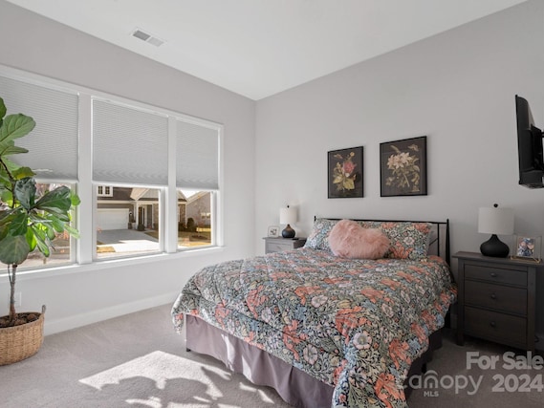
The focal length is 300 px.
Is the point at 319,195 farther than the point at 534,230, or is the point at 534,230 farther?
the point at 319,195

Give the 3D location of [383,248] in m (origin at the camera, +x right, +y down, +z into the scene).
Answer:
(1.06, 0.43, 2.87)

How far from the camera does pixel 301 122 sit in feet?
14.4

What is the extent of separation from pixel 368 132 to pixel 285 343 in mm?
2826

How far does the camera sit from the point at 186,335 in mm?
2505

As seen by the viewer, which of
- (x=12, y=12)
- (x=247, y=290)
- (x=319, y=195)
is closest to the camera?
(x=247, y=290)

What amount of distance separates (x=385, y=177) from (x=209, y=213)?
2490 millimetres

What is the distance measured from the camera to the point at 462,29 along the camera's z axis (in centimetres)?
307

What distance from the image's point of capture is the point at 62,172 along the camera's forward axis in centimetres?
290

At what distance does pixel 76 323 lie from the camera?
2.93 m

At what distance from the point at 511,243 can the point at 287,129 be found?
3.01 metres

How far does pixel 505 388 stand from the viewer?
6.85ft

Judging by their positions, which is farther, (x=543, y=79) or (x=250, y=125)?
(x=250, y=125)

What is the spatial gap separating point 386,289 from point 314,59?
291cm

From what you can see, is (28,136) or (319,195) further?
(319,195)

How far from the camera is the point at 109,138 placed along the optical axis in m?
3.25

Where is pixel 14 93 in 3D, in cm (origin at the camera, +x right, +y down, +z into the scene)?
(-236, -102, 261)

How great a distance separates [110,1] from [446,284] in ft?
12.8

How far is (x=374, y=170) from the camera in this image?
3.67 metres

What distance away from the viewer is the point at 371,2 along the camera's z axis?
2.66 metres

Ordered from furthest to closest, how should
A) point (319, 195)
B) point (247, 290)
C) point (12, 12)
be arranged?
point (319, 195) → point (12, 12) → point (247, 290)

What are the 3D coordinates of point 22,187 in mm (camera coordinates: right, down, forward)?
(-1890, -123, 2164)

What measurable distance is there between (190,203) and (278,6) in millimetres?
2629
